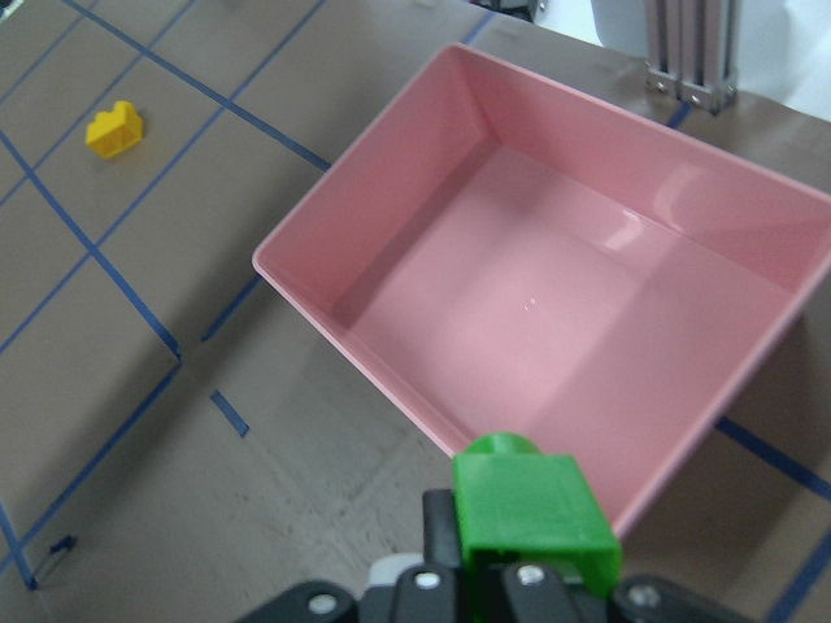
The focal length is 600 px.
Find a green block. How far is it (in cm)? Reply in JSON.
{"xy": [526, 505], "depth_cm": 13.5}
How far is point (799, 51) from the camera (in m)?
0.479
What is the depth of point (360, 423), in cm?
49.0
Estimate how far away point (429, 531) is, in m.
0.136
